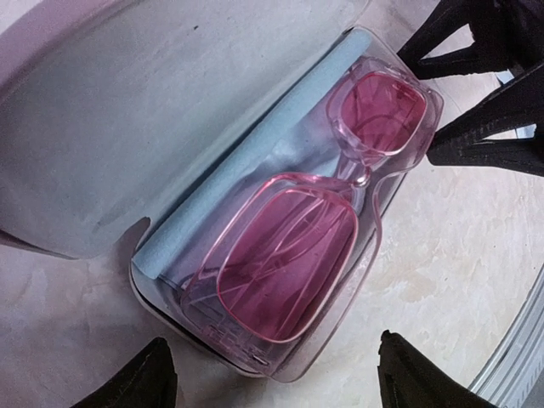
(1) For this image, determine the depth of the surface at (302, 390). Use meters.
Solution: about 0.117 meters
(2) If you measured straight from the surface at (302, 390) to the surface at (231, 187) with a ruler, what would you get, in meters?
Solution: about 0.095 meters
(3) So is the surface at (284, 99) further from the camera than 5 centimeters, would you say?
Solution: yes
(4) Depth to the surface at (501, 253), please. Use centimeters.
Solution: about 18.1 centimeters
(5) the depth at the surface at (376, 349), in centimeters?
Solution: about 13.3 centimeters
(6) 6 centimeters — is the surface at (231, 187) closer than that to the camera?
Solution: no
